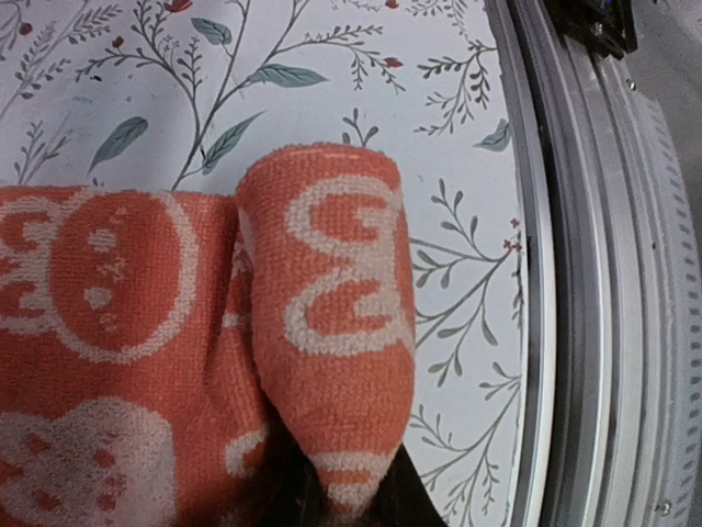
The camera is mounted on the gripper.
[request] Calculate the gripper-frame translation, excluding approach, that aligns the gripper with the orange towel near column 165, row 315.
[a] right: 4.8 centimeters, up: 3.5 centimeters
[b] left: 4.8 centimeters, up: 3.5 centimeters
[c] right: 4.8 centimeters, down: 3.5 centimeters
[d] left: 4.8 centimeters, down: 3.5 centimeters
[reply] b
[request] Along the approach axis only, how far from the fingertips to the orange towel near column 165, row 315?
[reply] 1.1 centimeters
